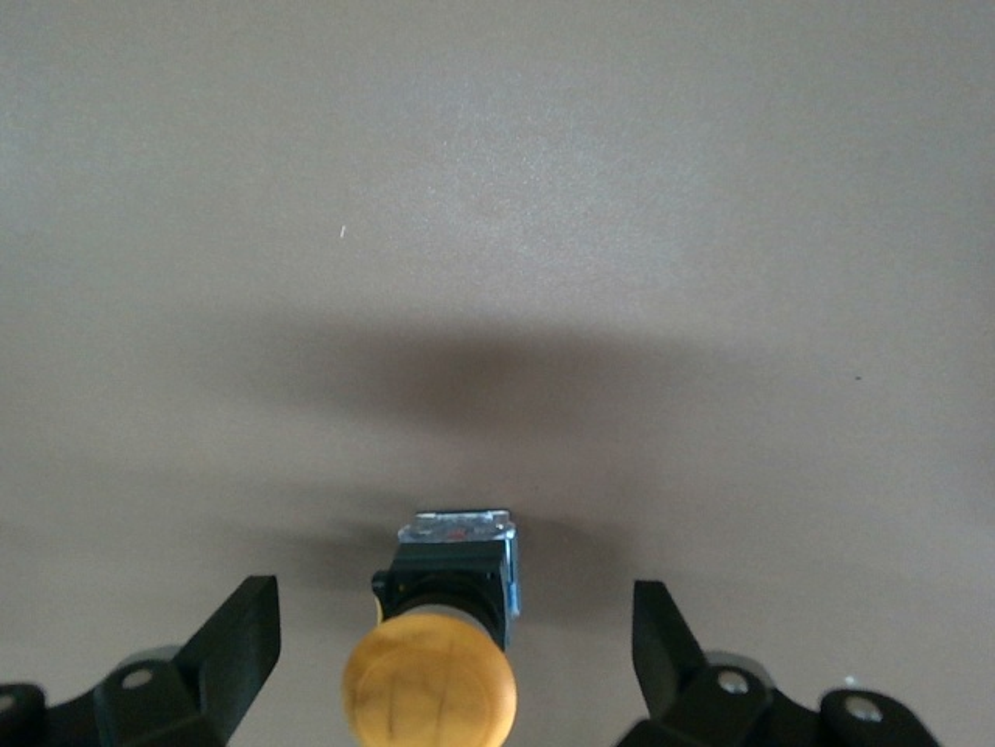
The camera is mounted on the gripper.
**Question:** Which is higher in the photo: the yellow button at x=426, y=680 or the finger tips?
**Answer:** the finger tips

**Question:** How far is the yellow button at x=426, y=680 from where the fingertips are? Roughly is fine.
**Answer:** 4 cm

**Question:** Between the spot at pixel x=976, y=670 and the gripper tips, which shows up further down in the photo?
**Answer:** the spot at pixel x=976, y=670

